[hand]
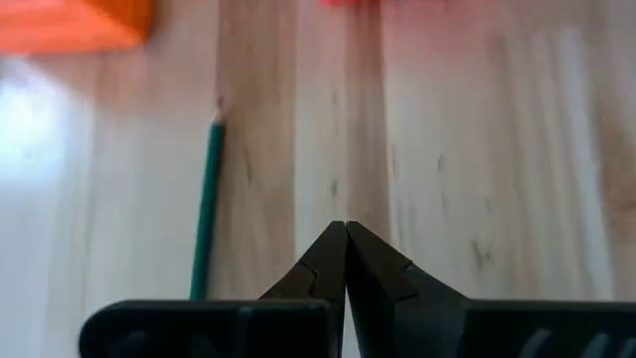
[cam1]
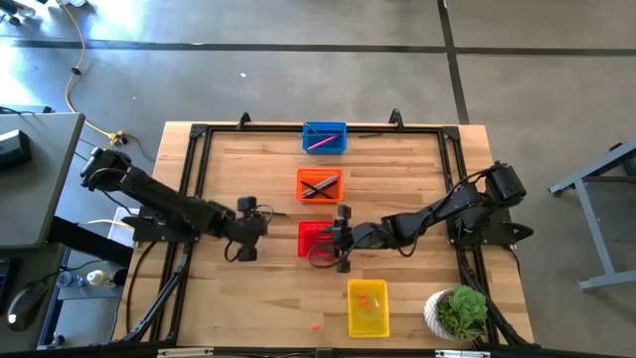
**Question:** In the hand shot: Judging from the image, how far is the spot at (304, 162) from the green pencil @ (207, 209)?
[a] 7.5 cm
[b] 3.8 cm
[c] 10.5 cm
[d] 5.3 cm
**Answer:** [d] 5.3 cm

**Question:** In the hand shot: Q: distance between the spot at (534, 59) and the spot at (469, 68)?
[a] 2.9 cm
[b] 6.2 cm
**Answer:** [a] 2.9 cm

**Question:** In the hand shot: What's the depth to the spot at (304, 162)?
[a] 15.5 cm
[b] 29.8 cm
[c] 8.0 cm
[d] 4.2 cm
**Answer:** [a] 15.5 cm

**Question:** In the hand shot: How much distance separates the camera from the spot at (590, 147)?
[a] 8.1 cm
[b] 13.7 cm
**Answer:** [b] 13.7 cm

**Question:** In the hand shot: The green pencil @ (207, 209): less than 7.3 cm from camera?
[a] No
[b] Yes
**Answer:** [a] No

